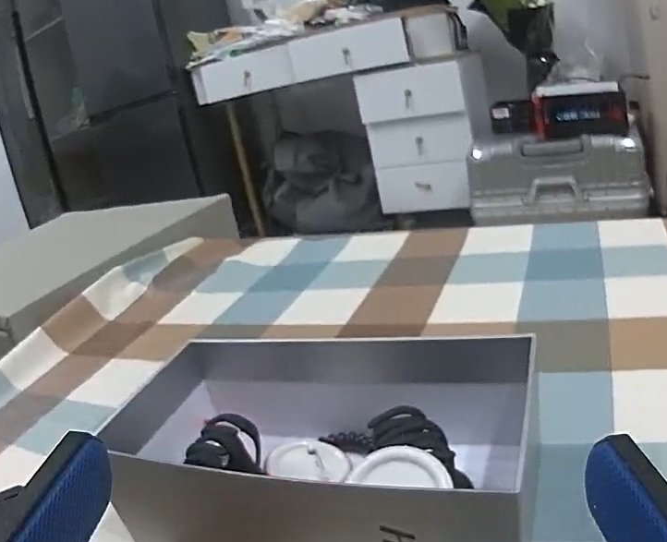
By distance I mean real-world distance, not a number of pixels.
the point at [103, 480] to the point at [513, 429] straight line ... 20 cm
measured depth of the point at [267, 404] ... 29 cm
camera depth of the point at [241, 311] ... 48 cm
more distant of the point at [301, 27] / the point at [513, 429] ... the point at [301, 27]
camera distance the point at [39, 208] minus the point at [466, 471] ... 237 cm
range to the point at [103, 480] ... 10 cm
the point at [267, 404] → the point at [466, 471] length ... 11 cm
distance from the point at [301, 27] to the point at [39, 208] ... 171 cm
